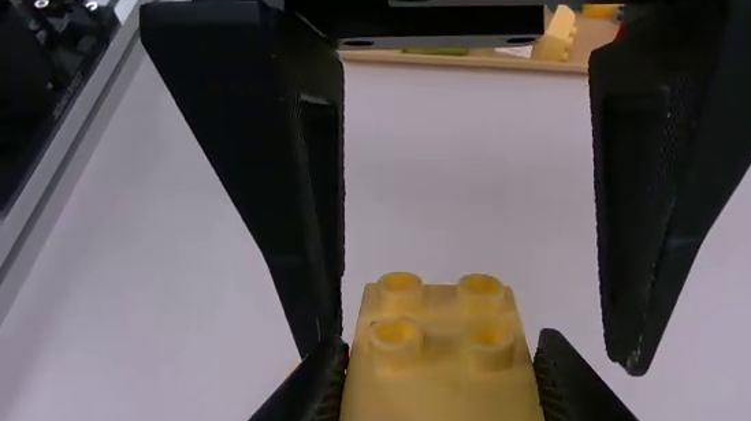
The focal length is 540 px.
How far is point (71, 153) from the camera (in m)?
0.396
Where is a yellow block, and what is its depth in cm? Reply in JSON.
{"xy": [439, 410], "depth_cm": 8.2}
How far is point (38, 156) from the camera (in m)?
0.365
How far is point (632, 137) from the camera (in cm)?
11.6
